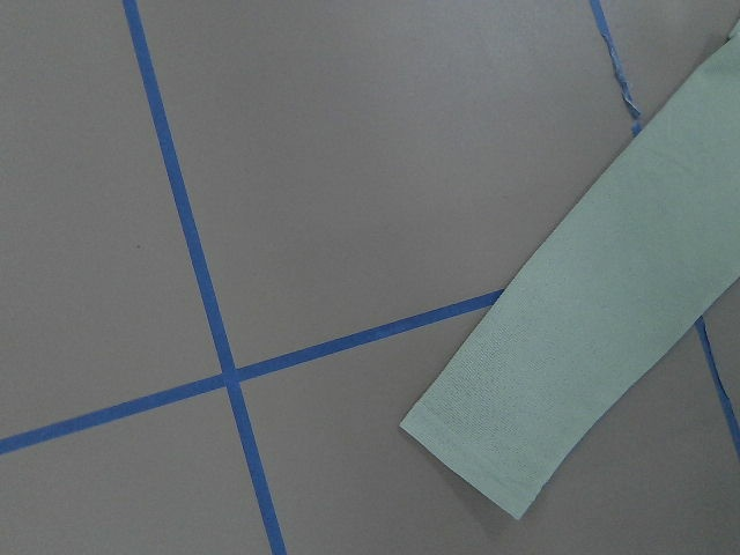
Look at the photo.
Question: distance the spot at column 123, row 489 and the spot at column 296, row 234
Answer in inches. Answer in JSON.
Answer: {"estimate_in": 8.9}

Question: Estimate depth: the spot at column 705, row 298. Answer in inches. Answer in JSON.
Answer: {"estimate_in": 18.9}

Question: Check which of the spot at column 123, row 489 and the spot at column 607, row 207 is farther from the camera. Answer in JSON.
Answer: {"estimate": "spot at column 607, row 207"}

